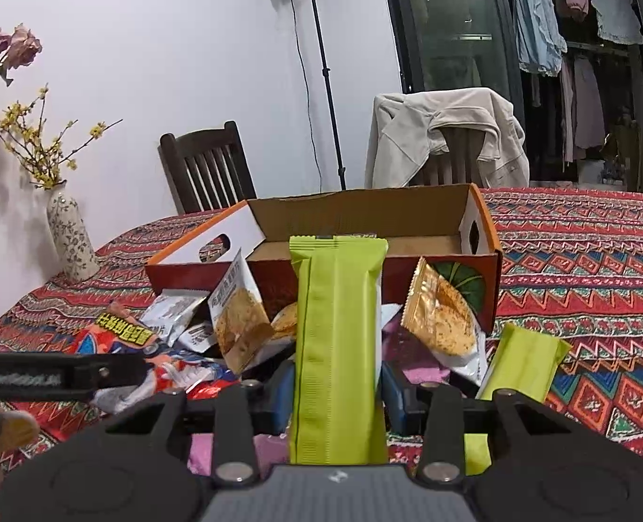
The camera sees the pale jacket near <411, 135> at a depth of 111.5 cm.
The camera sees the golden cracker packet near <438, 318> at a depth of 19.6 cm.
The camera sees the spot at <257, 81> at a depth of 139.1 cm.
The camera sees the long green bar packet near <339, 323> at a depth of 14.1 cm.
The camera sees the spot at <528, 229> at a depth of 42.0 cm.
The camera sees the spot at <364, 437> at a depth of 10.9 cm.
